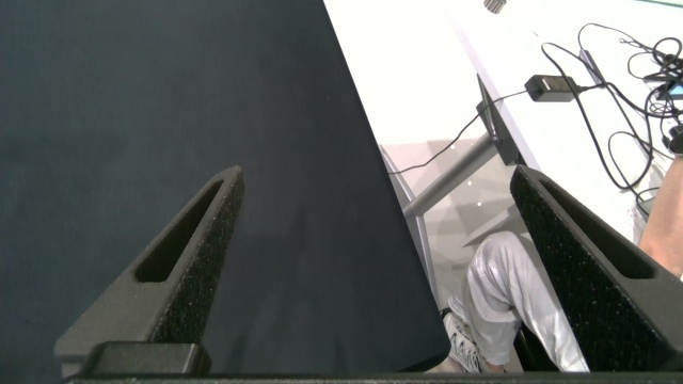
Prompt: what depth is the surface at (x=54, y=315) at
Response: About 12.5 inches.

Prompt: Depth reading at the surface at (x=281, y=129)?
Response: About 18.9 inches.

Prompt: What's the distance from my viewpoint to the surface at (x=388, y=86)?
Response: About 63.9 inches.

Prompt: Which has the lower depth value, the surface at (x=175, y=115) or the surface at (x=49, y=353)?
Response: The surface at (x=49, y=353).

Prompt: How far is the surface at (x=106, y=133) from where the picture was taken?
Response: About 15.9 inches.

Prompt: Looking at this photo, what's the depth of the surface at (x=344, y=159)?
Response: About 19.2 inches.

